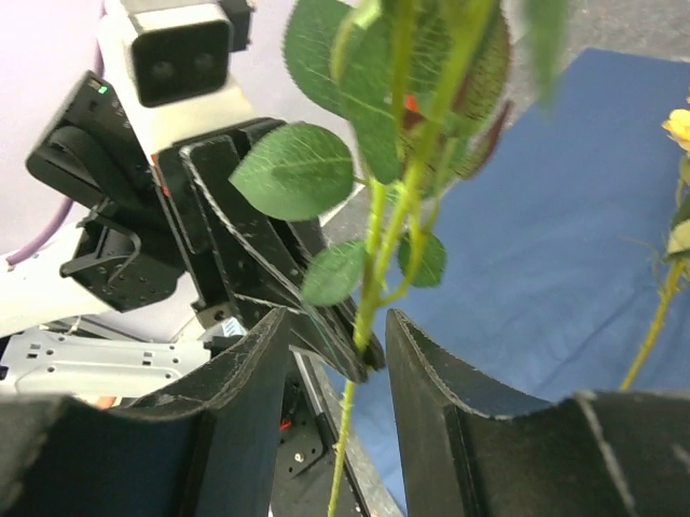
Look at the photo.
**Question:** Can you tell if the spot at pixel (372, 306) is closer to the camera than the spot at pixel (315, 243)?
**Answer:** Yes.

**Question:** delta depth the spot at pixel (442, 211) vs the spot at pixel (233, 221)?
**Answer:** The additional distance from the camera to the spot at pixel (442, 211), beyond the spot at pixel (233, 221), is 398 millimeters.

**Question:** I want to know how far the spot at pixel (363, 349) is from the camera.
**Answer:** The spot at pixel (363, 349) lies at roughly 175 millimeters from the camera.

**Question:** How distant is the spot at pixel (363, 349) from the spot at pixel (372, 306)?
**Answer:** The 3D distance between the spot at pixel (372, 306) and the spot at pixel (363, 349) comes to 27 millimeters.

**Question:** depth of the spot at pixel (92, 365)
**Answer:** Along the camera's viewing axis, the spot at pixel (92, 365) is 421 millimeters out.

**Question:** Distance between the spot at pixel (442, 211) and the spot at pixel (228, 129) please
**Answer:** The spot at pixel (442, 211) and the spot at pixel (228, 129) are 430 millimeters apart.

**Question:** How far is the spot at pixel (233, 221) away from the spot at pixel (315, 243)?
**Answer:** The segment joining the spot at pixel (233, 221) and the spot at pixel (315, 243) has a length of 38 millimeters.

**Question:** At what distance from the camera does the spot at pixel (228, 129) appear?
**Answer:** Along the camera's viewing axis, the spot at pixel (228, 129) is 197 millimeters out.

